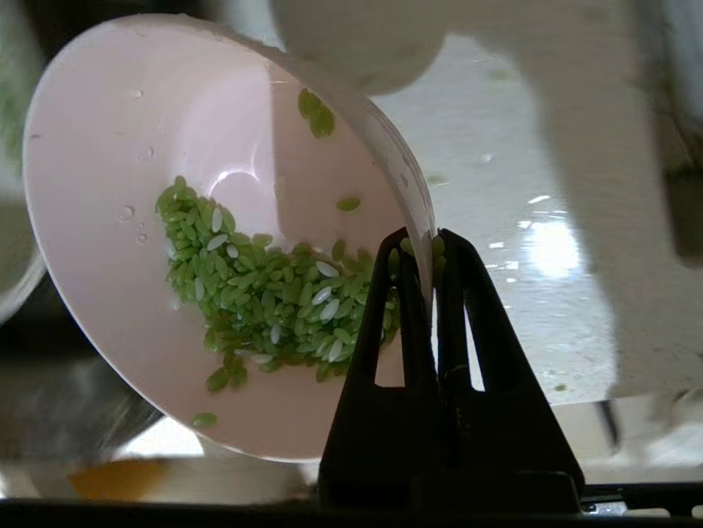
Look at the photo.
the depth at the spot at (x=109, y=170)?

About 178 millimeters from the camera.

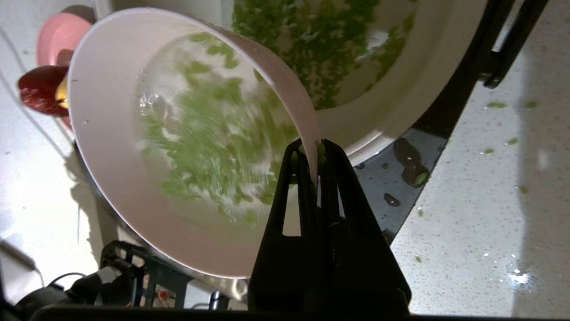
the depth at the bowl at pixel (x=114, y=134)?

About 184 millimeters from the camera.

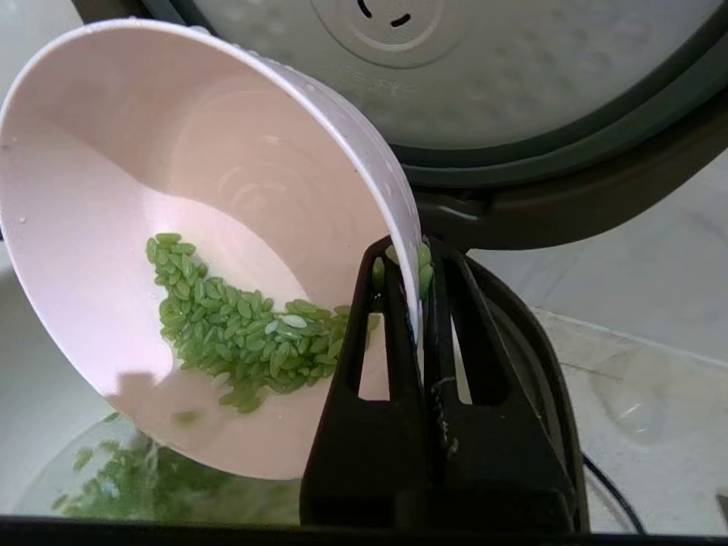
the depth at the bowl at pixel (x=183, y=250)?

About 185 millimeters from the camera.

